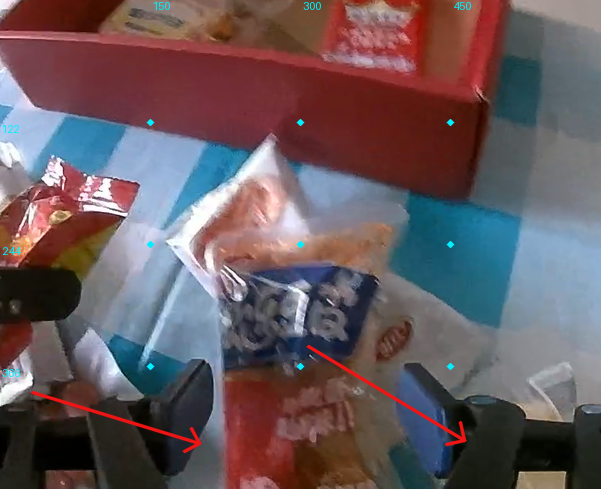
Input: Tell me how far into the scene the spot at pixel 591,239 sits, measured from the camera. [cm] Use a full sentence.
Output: The image puts the spot at pixel 591,239 at a depth of 21.2 cm.
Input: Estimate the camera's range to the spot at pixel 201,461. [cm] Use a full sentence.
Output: Judging by eye, the spot at pixel 201,461 is 19.7 cm from the camera.
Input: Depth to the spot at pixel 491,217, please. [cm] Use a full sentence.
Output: From the lens, the spot at pixel 491,217 is about 22.5 cm away.
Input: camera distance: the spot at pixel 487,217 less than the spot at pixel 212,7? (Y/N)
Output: Y
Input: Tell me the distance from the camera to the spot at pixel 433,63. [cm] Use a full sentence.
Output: Relative to the camera, the spot at pixel 433,63 sits at a depth of 27.1 cm.
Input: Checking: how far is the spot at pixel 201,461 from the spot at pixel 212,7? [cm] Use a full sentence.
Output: Taking depth into account, the spot at pixel 201,461 and the spot at pixel 212,7 are 25.2 cm apart.
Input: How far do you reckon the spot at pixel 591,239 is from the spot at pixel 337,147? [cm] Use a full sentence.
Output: The distance from the spot at pixel 591,239 to the spot at pixel 337,147 is 12.4 cm.
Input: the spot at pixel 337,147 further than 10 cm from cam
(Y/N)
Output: Y
